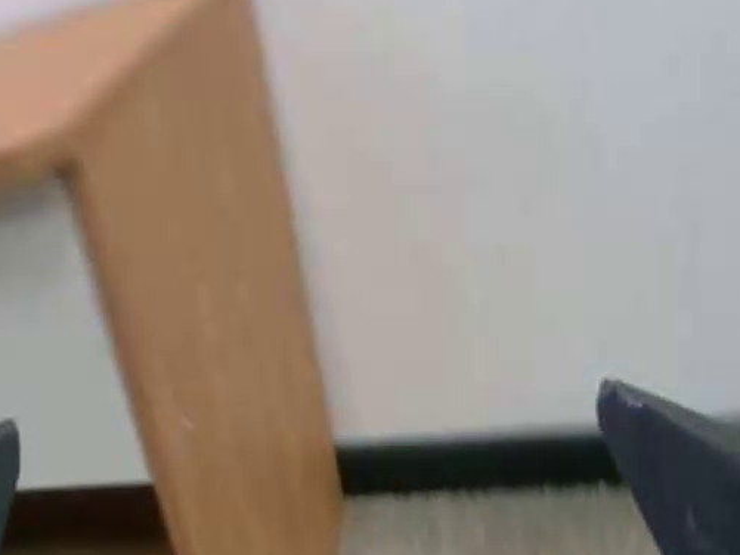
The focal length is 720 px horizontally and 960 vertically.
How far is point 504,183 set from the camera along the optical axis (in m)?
0.696

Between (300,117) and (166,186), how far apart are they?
0.877ft

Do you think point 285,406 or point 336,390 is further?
point 336,390

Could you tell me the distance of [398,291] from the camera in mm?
747

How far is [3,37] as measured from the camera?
0.643 m

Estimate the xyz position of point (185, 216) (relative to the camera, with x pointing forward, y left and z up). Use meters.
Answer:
(0.459, 0.121, 0.030)

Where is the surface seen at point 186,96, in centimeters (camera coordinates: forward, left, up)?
(48.3, 12.5, 9.2)

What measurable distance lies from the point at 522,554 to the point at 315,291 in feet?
0.913

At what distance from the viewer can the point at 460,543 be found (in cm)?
72.2

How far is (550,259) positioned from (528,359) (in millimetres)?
87

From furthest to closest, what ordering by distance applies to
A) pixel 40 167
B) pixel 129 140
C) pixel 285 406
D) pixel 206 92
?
pixel 285 406 > pixel 206 92 > pixel 129 140 > pixel 40 167

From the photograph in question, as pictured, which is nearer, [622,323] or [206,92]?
[206,92]

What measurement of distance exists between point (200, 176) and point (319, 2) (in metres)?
0.212

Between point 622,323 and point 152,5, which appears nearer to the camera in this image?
point 152,5

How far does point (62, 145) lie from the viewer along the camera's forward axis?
0.331 metres

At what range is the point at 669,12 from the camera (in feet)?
2.071

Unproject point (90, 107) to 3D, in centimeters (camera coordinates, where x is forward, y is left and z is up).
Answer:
(35.7, 14.3, 6.6)

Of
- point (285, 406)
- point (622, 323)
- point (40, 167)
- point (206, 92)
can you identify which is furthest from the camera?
point (622, 323)

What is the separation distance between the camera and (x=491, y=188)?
698mm

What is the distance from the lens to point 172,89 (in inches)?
18.10

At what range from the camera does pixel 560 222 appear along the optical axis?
2.315ft

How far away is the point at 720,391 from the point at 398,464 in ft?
1.042

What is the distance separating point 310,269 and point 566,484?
0.308m
